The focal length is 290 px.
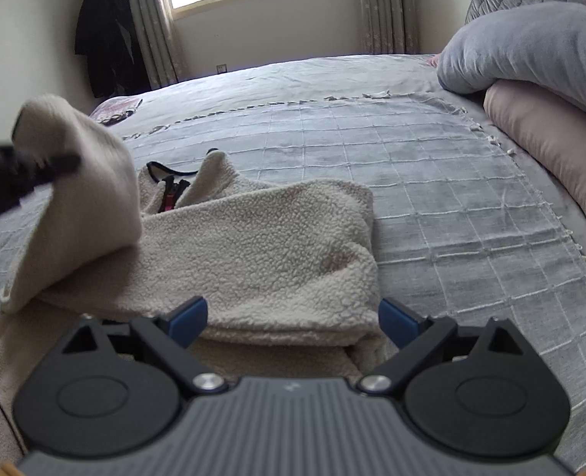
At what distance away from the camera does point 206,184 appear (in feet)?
1.244

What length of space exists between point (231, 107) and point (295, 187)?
0.520 m

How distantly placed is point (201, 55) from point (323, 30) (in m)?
0.986

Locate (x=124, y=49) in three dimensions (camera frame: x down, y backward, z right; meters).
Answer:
(-1.396, -1.498, -1.254)

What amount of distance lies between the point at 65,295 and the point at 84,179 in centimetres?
14.9

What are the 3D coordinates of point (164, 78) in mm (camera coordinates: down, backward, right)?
(-1256, -1835, -1018)

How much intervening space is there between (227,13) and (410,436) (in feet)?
8.004

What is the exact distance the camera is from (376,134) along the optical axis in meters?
0.488

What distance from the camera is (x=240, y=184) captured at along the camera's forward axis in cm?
37.2

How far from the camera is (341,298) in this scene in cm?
20.1

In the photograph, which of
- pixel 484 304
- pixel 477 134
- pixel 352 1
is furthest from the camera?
pixel 352 1

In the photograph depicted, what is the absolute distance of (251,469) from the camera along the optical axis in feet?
0.113

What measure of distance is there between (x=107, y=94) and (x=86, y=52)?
1.378ft

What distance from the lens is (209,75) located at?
1990mm

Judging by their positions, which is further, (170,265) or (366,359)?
(170,265)

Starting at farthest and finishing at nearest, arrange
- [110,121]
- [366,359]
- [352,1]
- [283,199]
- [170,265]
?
1. [352,1]
2. [110,121]
3. [283,199]
4. [170,265]
5. [366,359]

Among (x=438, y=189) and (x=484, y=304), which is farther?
(x=438, y=189)

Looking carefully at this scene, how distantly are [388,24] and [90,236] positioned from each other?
2.260m

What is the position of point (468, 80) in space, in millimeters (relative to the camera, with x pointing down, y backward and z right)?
(-397, -538, 445)

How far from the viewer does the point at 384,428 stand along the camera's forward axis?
0.140ft

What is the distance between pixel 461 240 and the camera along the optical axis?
11.24 inches

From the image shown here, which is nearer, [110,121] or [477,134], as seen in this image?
[477,134]

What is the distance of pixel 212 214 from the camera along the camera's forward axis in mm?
321
